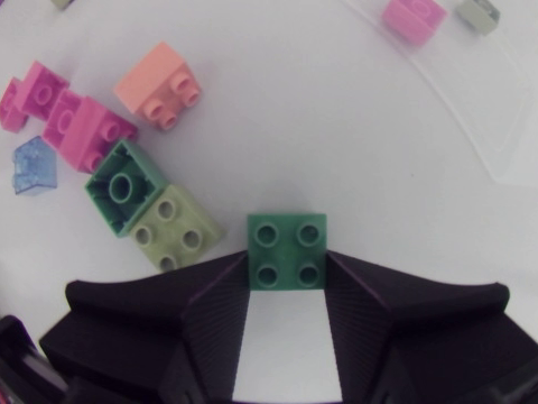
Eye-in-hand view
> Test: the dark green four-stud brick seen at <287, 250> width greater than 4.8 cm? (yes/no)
no
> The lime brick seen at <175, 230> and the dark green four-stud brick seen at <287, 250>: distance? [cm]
4.6 cm or so.
